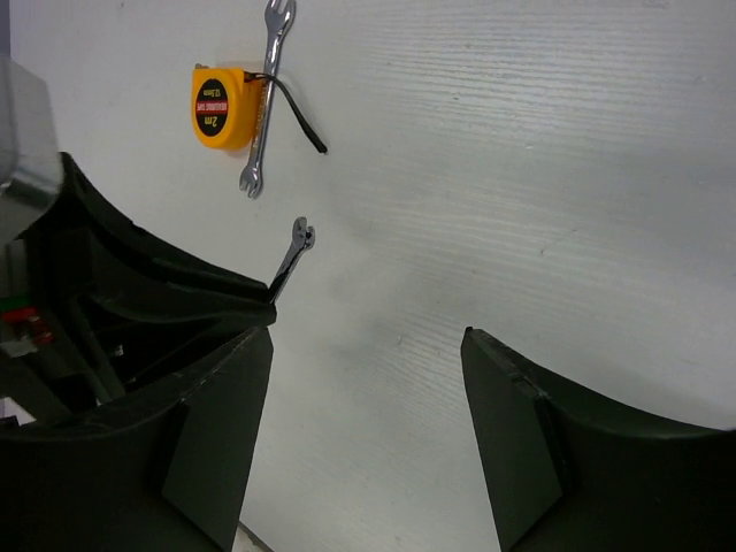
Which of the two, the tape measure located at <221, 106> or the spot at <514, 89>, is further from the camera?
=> The tape measure located at <221, 106>
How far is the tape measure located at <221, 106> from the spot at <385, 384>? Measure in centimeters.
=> About 21.8 cm
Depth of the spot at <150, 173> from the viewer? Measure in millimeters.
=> About 412 mm
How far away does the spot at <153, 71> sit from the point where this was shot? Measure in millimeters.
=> About 395 mm
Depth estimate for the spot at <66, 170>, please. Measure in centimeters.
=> About 14.2 cm
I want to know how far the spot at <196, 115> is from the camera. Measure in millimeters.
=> About 330 mm
